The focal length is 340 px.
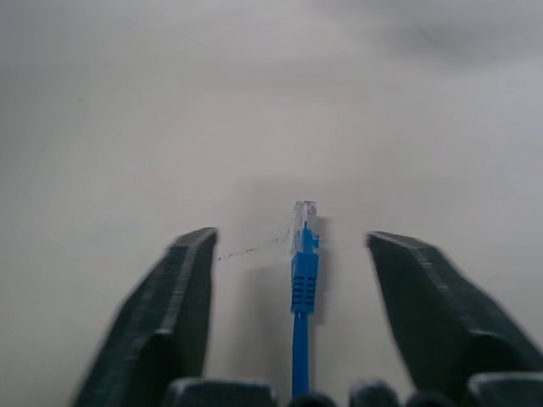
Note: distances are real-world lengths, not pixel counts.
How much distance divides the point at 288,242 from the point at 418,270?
2.25 inches

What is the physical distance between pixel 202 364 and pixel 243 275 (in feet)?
0.153

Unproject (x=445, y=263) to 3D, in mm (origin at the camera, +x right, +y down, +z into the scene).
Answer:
(39, 13, 74)

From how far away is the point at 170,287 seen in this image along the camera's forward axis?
66mm

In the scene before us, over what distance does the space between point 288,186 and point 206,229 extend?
40 millimetres

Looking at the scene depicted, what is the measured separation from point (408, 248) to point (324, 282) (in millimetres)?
42

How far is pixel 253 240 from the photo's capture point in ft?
0.410

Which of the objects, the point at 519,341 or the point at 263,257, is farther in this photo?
the point at 263,257

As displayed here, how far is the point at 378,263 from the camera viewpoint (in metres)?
0.095

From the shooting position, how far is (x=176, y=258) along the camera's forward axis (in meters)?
0.074

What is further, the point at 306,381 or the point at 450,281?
the point at 306,381

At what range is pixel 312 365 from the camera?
103 millimetres

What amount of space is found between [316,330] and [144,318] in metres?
0.064

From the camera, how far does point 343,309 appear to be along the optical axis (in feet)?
0.363

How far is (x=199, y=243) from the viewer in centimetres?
8.2

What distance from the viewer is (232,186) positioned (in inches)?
5.34

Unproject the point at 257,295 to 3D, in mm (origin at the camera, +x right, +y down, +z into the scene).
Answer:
(-3, 32, 115)

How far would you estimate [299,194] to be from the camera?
0.133m

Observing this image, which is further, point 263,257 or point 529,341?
point 263,257

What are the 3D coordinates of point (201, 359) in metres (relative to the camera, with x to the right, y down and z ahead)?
(-0.014, 0.034, 0.073)
